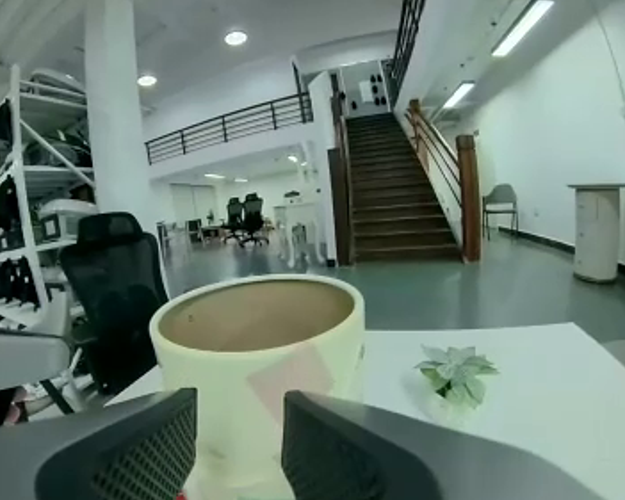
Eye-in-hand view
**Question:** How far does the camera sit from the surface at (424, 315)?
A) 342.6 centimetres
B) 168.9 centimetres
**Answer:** B) 168.9 centimetres

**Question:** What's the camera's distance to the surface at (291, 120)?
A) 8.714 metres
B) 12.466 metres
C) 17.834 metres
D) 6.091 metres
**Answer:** D) 6.091 metres

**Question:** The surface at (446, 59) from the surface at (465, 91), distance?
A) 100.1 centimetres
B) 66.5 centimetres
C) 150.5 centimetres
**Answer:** B) 66.5 centimetres

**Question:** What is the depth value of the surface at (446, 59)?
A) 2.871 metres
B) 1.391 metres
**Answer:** A) 2.871 metres

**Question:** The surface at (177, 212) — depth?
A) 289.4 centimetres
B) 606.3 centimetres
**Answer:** B) 606.3 centimetres

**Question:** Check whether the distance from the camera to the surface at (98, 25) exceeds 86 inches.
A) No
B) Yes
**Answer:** A) No

